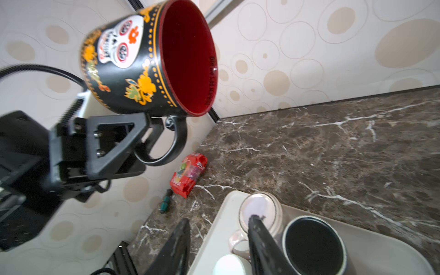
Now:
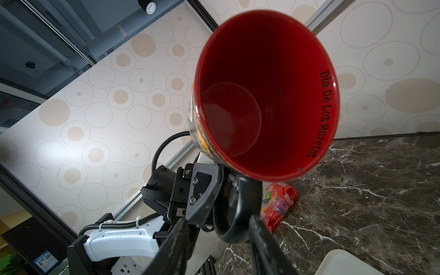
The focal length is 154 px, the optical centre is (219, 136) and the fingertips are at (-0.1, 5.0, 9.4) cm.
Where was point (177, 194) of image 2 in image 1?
[69, 153]
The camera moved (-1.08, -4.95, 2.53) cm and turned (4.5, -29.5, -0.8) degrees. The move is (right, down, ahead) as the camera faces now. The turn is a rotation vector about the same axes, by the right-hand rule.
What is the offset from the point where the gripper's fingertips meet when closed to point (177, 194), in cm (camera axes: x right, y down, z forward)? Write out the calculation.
Same point in image 1: (69, 153)
Lens distortion: small, but non-square pixels can throw off triangulation
Depth ~ 19.7 cm
Right of the camera ~ -5.4 cm
Down from the camera ~ 7.0 cm
From the fingertips = (right, down, depth) - fingertips = (-5.4, 7.0, 19.7) - (-0.1, 5.0, 9.4) = (-5.3, 2.0, 10.3) cm
If I closed now, would that point be between the fingertips? no
